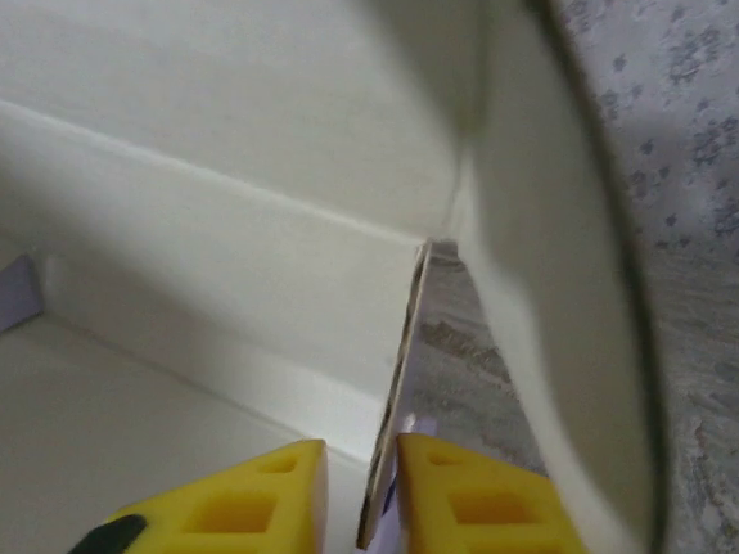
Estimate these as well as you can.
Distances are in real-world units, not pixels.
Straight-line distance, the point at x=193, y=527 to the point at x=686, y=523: 23.7 cm.
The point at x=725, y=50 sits 43.4 cm from the camera.
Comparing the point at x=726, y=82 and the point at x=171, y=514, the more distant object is the point at x=726, y=82.
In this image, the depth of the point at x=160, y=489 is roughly 18.2 cm.
